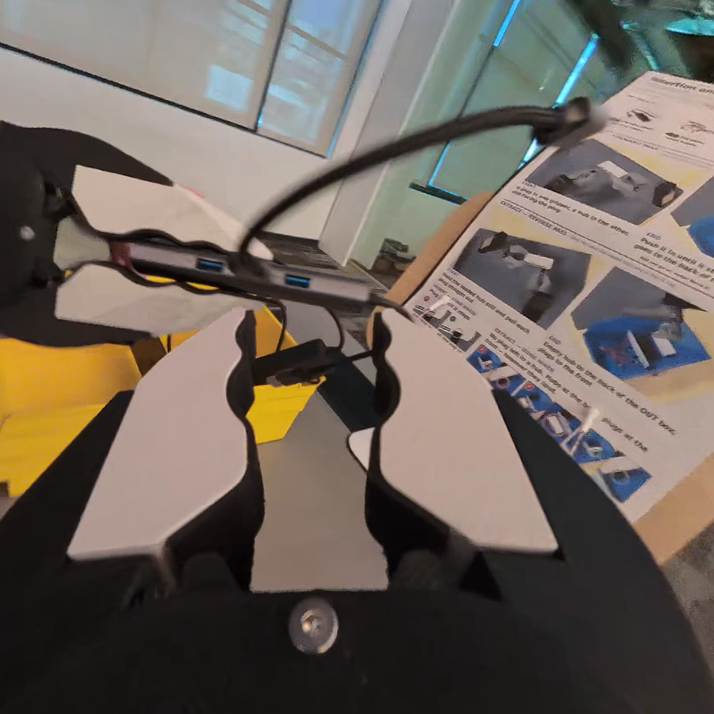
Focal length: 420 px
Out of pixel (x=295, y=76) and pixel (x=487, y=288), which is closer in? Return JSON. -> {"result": "pixel (x=487, y=288)"}
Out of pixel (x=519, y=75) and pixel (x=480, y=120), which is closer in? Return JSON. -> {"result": "pixel (x=480, y=120)"}
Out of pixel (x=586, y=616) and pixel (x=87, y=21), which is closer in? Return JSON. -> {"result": "pixel (x=586, y=616)"}
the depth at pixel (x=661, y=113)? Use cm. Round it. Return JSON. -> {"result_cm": 45}
